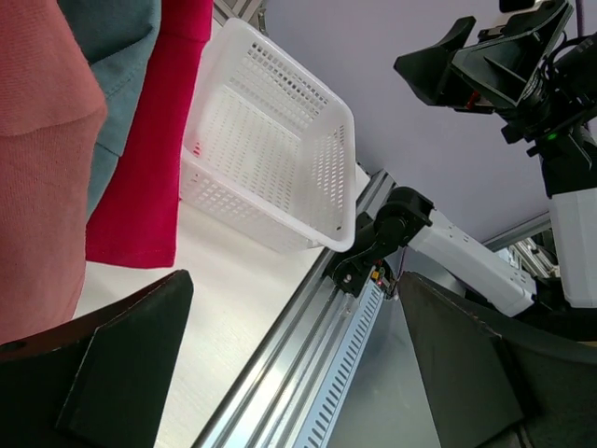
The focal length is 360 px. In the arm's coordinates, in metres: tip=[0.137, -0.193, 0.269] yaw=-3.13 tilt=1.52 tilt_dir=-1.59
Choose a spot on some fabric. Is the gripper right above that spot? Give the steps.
Fabric: at (52, 105)
Going straight down, the gripper lands at: (112, 390)
Error right in the picture ≈ -0.098 m
Error up in the picture ≈ 0.020 m
Picture right, in the arm's axes = (cos(yaw), sin(yaw)) = (cos(-3.13), sin(-3.13)) = (-1.000, -0.012)
Picture up, in the arm's axes = (-sin(yaw), cos(yaw)) = (0.012, -1.000)
Move = error right × picture right + error up × picture up = -0.098 × (-1.000, -0.012) + 0.020 × (0.012, -1.000) = (0.098, -0.019) m
Target = tip + move = (0.137, -0.193) + (0.098, -0.019) = (0.235, -0.212) m
Distance to move = √(0.098² + (-0.019)²) = 0.100 m
Lined up (within 0.02 m)? 0.100 ≥ 0.02, so no
